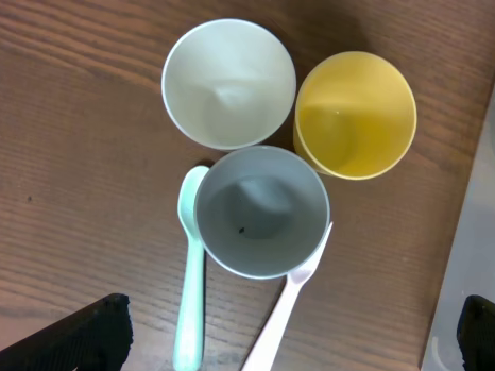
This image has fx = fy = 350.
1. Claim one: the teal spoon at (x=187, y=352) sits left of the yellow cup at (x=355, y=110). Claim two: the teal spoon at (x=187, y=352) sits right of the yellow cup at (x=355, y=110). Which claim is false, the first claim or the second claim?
the second claim
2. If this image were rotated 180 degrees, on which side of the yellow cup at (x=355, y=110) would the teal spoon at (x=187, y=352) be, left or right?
right
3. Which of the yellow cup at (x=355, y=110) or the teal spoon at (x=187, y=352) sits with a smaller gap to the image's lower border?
the teal spoon
